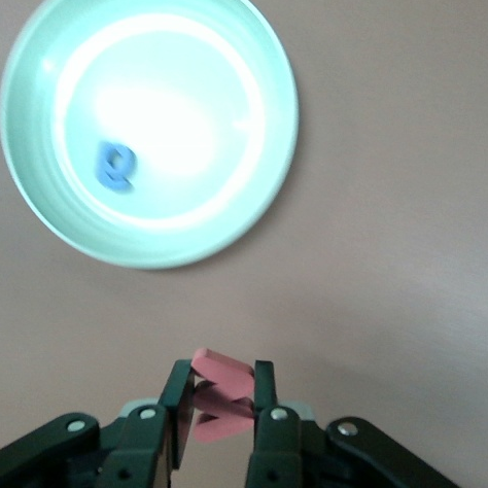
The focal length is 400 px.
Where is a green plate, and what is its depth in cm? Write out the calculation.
Pixel: (149, 104)
Endpoints: (1, 131), (297, 131)
Apparent size = 297 - 1 = 296 px
Physical size ≈ 19.8 cm
Distance from the camera = focal length * physical size / apparent size = 400 * 19.8 / 296 = 26.8 cm
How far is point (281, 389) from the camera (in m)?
0.289
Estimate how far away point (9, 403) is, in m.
0.306
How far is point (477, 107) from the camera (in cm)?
27.0
